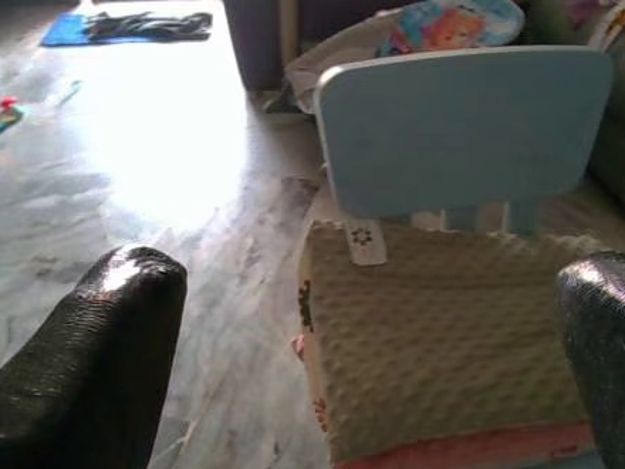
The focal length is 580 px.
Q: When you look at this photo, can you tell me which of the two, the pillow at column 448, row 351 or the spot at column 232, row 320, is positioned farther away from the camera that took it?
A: spot at column 232, row 320
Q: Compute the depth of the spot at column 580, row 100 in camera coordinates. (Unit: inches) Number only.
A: 27.8
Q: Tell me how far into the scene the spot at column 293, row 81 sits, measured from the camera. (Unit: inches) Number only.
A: 63.2
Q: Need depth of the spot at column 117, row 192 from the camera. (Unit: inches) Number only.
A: 61.6
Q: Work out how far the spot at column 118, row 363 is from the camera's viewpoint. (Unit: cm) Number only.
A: 7.3
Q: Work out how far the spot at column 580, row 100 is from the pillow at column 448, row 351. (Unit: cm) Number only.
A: 35.6
